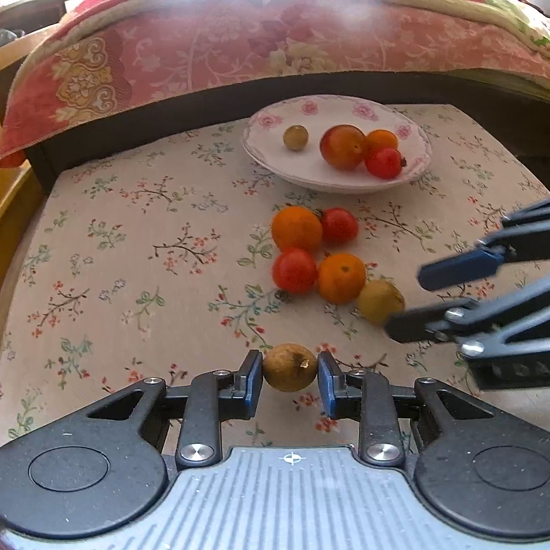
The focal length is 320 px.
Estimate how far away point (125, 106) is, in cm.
29.0
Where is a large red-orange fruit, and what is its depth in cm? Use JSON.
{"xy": [342, 147], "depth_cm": 25.7}
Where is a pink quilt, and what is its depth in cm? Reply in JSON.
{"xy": [217, 47], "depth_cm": 28.5}
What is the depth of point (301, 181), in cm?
23.3
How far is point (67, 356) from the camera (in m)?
0.180
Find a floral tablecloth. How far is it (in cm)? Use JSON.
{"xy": [132, 237], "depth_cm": 24.6}
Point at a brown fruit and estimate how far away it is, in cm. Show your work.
Pixel: (289, 367)
Edge pixels: (290, 343), (290, 392)
Span in the image = 392 - 343 = 49 px
Physical span: about 2.4 cm
Distance = focal length * physical span / span in the image = 320 * 2.4 / 49 = 15.7 cm
